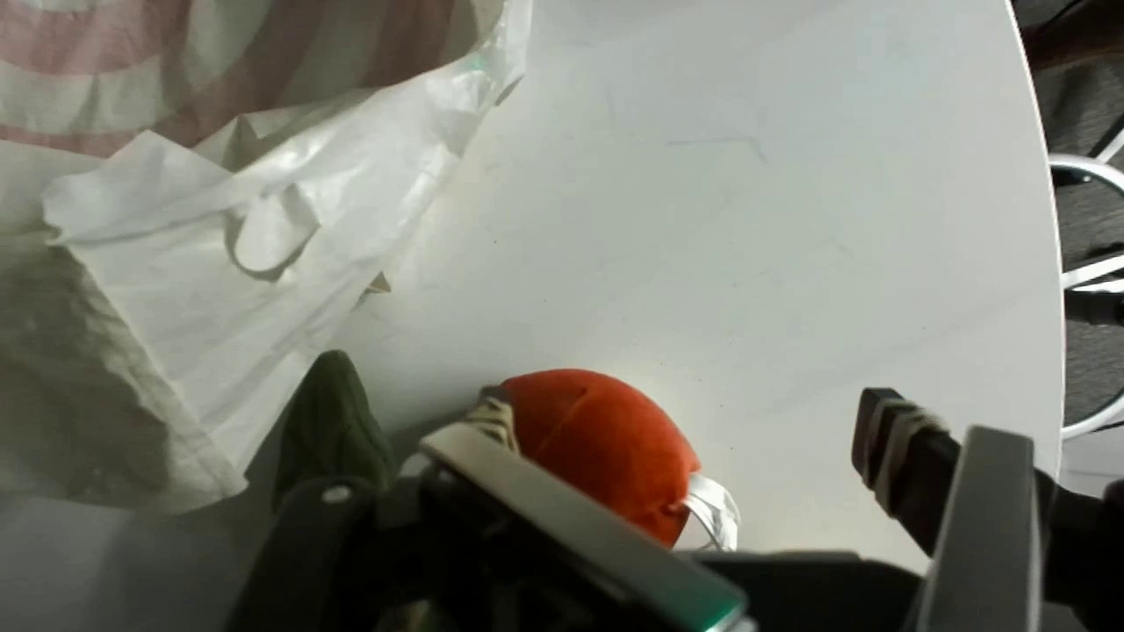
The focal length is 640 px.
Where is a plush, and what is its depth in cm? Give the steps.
Location: (605, 448)
Edges: (511, 378), (737, 523)
Span in pixels = √((737 − 511)² + (523 − 378)²) = 269 px
Real span ≈ 8.9 cm
Distance from the camera = focal length × real span / span in pixels = 640 × 8.9 / 269 = 21.2 cm
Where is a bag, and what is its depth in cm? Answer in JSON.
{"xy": [264, 194], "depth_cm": 15.1}
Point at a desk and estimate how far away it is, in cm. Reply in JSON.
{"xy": [720, 262], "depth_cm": 25.5}
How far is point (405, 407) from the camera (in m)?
0.256
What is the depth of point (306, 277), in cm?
16.3
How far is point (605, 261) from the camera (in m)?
0.254
